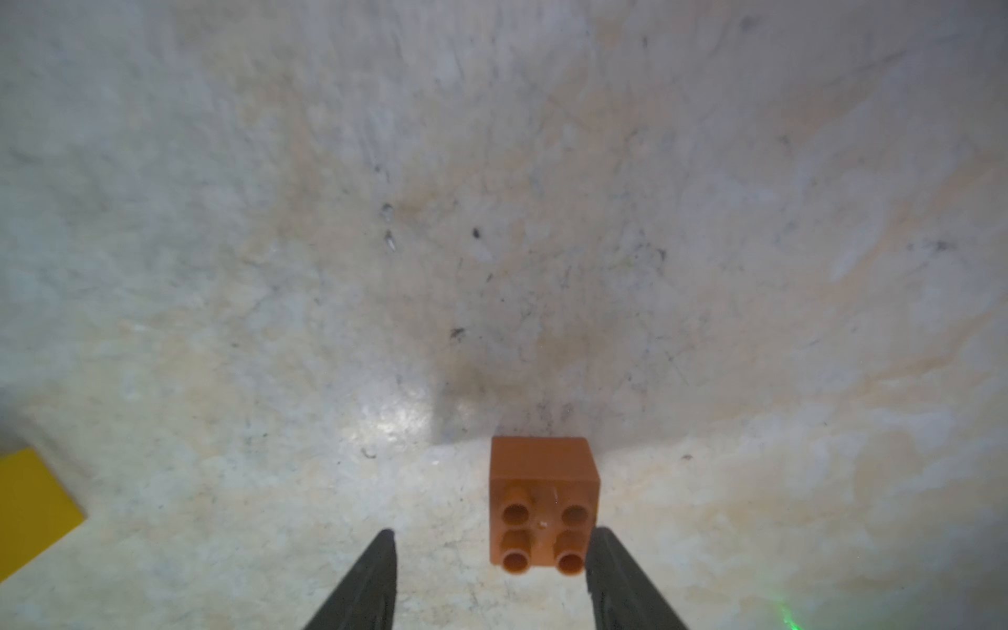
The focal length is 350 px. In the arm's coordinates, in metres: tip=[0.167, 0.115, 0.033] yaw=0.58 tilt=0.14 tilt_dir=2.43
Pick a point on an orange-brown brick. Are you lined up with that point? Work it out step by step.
Orange-brown brick: pixel (544, 473)
Where the gripper would land: (500, 533)
Gap right in the picture ≈ 0.012 m
Gap up in the picture ≈ 0.014 m
Picture right, in the arm's axes = (cos(yaw), sin(yaw)) = (cos(0.58), sin(0.58)) = (0.836, 0.548)
Picture up, in the arm's axes = (-sin(yaw), cos(yaw)) = (-0.548, 0.836)
Move = gap right * picture right + gap up * picture up = 0.012 * (0.836, 0.548) + 0.014 * (-0.548, 0.836) = (0.002, 0.018) m
New position = tip + move = (0.167, 0.115) + (0.002, 0.018) = (0.169, 0.133) m
Length of the move = sqrt(0.002^2 + 0.018^2) = 0.018 m
Lined up (within 0.02 m)? 0.018 < 0.02, so yes
